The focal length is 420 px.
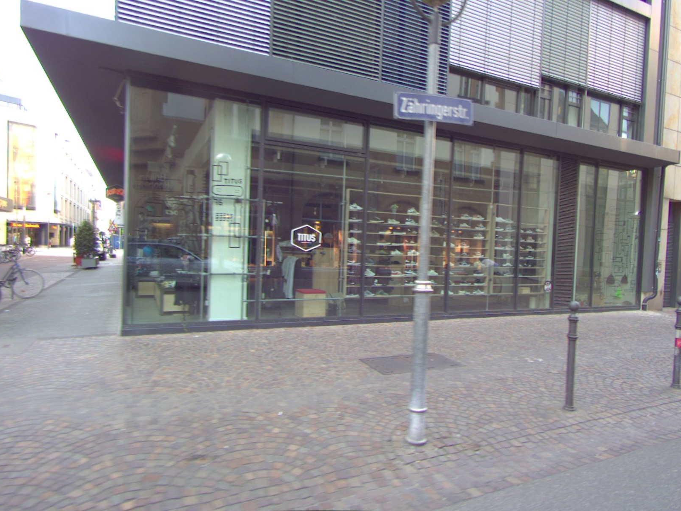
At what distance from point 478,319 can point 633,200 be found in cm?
718

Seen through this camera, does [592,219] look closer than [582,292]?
No

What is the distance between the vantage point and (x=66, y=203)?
74.1m

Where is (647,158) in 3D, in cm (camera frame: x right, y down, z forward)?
(804, -244, 1132)

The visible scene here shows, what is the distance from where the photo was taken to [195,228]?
680 cm

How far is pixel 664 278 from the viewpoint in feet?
43.6

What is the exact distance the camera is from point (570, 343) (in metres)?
6.98

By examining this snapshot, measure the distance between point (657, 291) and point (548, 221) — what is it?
4.91 m

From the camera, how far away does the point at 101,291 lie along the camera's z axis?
10.7 meters

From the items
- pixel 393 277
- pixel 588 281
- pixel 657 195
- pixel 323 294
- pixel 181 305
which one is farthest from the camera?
pixel 657 195

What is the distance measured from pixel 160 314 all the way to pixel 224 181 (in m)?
2.39

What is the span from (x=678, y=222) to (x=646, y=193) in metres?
3.63

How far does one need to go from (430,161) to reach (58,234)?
8153 cm

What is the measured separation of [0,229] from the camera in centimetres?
5472

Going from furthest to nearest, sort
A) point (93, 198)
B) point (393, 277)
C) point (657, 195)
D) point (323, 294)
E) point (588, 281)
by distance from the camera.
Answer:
point (93, 198) > point (657, 195) > point (588, 281) > point (393, 277) > point (323, 294)

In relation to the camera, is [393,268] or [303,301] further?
[393,268]

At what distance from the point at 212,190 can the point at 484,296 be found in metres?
7.91

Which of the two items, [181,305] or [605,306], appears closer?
[181,305]

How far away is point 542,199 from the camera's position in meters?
10.7

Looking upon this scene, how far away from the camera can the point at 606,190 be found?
1285 cm

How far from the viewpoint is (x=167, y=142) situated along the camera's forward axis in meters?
6.28

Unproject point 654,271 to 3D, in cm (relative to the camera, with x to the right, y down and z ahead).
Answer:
(908, 43, 1248)

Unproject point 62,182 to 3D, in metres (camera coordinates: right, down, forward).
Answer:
(-47.16, -11.91, 69.56)
